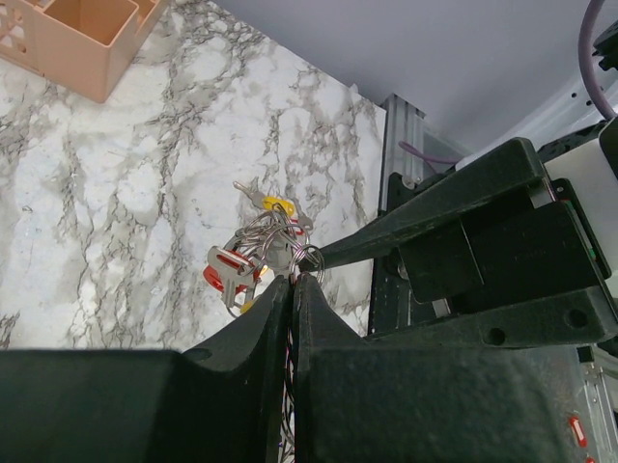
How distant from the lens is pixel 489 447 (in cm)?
2.9

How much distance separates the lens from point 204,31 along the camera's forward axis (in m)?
0.59

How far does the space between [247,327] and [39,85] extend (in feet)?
1.58

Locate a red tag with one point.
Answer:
(210, 277)

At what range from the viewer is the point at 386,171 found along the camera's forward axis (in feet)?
2.20

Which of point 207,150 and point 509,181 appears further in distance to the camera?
point 207,150

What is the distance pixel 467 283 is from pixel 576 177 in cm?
7.0

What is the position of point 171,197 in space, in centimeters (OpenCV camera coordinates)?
(-16.8, -4.7, 44.9)

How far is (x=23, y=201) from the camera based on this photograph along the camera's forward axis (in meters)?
0.37

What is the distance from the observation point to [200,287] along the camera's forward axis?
42.4 cm

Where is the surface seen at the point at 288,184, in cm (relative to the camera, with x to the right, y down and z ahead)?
(-3.5, -7.5, 54.9)

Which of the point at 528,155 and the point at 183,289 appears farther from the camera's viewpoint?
the point at 183,289

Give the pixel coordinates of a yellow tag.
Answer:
(285, 204)

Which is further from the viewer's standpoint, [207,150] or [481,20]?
[481,20]

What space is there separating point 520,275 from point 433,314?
17.18 inches

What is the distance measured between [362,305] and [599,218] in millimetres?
387

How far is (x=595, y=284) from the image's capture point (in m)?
0.15

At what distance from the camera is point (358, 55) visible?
2.340ft

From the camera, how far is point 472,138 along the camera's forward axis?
0.84 metres
